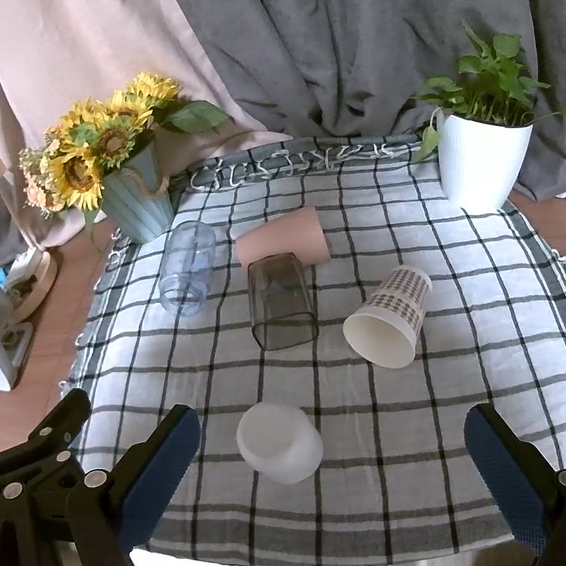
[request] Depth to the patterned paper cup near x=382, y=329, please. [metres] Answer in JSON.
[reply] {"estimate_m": 0.321}
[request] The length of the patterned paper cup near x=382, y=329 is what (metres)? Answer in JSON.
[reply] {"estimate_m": 0.103}
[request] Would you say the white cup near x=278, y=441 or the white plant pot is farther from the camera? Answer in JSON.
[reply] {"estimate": "white plant pot"}
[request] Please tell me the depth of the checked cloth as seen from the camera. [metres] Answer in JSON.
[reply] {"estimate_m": 0.347}
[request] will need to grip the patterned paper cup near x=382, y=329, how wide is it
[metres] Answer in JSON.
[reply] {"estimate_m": 0.062}
